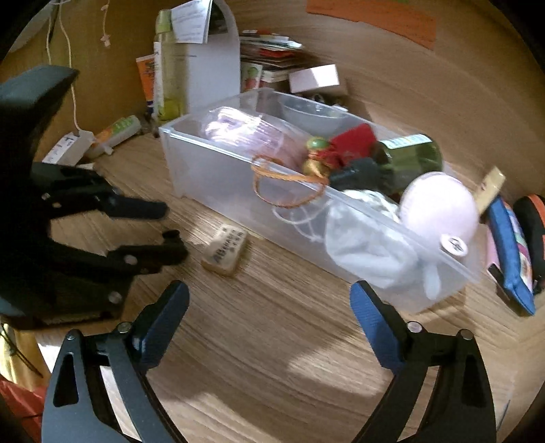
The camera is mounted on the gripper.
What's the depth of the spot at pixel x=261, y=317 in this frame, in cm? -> 13.3
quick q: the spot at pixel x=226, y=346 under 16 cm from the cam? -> yes
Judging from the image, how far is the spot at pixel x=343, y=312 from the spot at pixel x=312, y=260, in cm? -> 4.8
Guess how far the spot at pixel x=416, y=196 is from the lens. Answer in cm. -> 11.3
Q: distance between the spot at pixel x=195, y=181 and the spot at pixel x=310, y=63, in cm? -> 28.7
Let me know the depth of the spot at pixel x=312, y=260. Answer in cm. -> 16.0
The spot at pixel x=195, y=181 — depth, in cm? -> 16.6
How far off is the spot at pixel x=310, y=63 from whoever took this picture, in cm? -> 26.8
